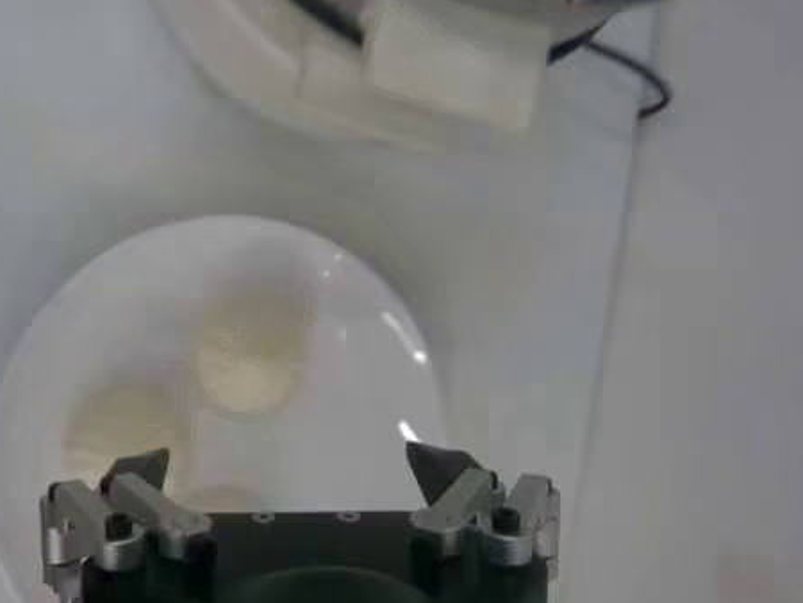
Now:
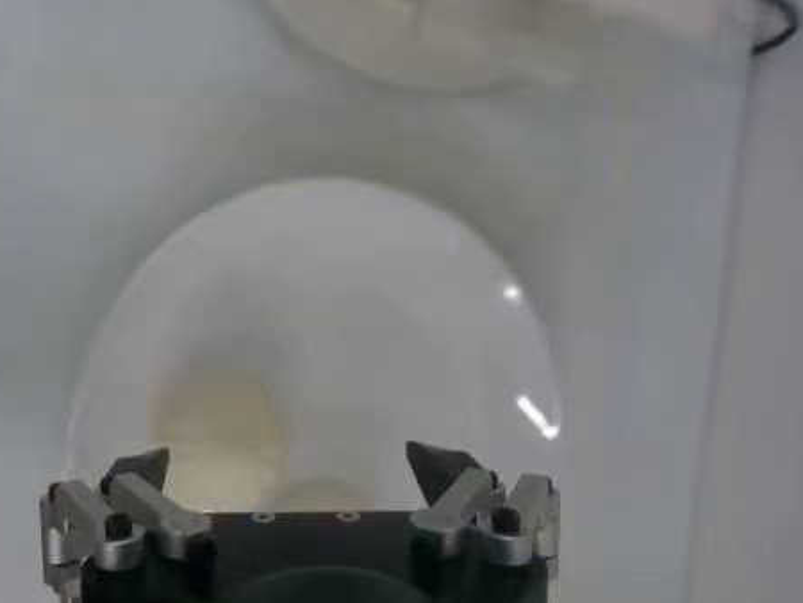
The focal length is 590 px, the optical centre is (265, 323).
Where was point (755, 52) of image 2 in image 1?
[642, 115]
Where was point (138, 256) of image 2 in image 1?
[63, 274]
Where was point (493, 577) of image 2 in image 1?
on the gripper
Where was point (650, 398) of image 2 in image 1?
[532, 420]
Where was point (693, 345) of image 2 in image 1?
[573, 373]
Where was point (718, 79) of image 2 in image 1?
[603, 138]
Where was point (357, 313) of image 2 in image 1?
[264, 334]
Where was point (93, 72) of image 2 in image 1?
[29, 105]
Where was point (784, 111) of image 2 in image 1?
[656, 170]
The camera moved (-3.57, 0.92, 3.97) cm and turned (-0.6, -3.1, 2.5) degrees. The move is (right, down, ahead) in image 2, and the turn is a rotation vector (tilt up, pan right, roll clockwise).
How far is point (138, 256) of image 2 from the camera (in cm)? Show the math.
Match in image 1: (63, 274)
Lens distortion: small
With the camera's turn undone = (63, 274) rotated by (0.6, 3.1, -2.5) degrees = (96, 277)
Parallax in x = 96 − 138 = -42 px
Pixels from centre = 96 − 265 = -169 px
Depth = (focal length × move right − pixels from centre × move ahead) / parallax = (590 × (-3.57) − (-169) × 3.97) / (-42) = (-2106.3 − (-670.93)) / (-42) = -1435.37 / (-42) = 34.2 cm
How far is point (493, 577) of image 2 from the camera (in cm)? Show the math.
Match in image 1: it moves with the camera, so can't triangulate
Depth by eye ≈ 14.6 cm
